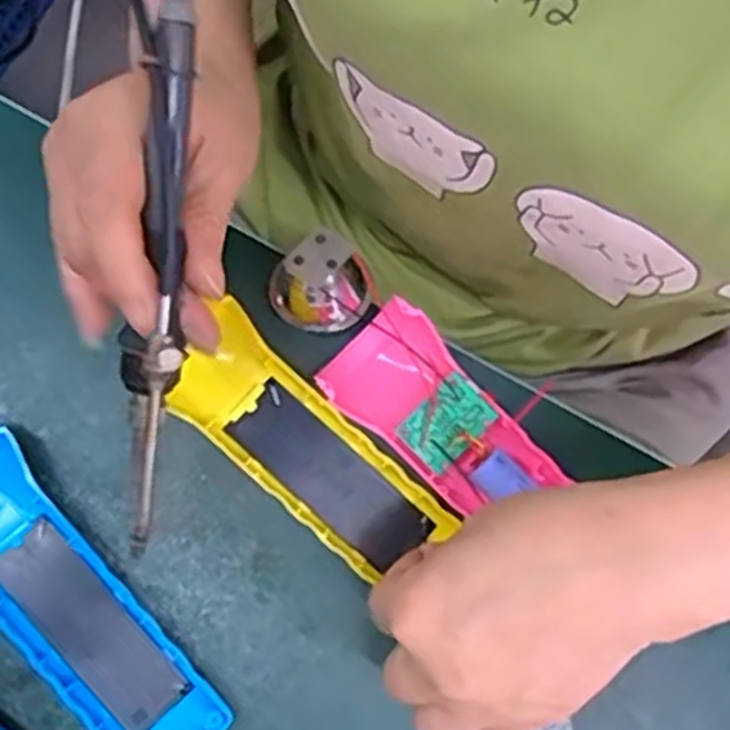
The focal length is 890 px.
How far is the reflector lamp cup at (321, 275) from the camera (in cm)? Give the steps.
Edges: (267, 286), (373, 287)
Actual span ≈ 4.4 cm
Span in pixels = √((373 - 267)² + (287 - 286)²) = 106 px
Distance from the camera = focal length · actual span / span in pixels = 890 · 4.4 / 106 = 36.9 cm
